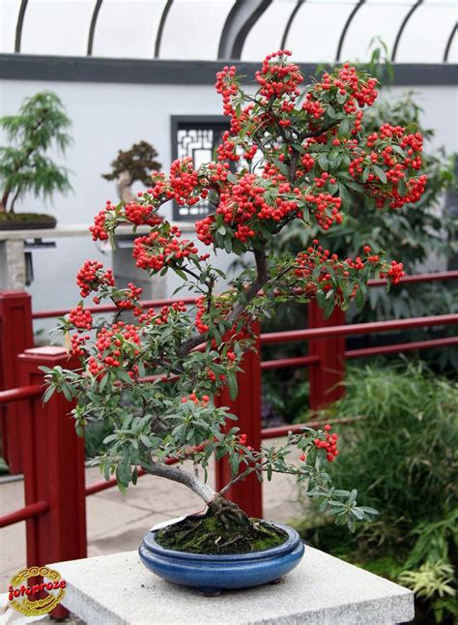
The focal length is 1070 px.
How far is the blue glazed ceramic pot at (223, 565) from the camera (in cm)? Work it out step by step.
Opposite edges: (139, 556), (305, 550)
True size ~ 28.6 cm
Apparent size = sqrt((305 - 139)**2 + (556 - 550)**2) = 166 px
Distance = focal length * true size / apparent size = 1070 * 28.6 / 166 = 184.3 cm
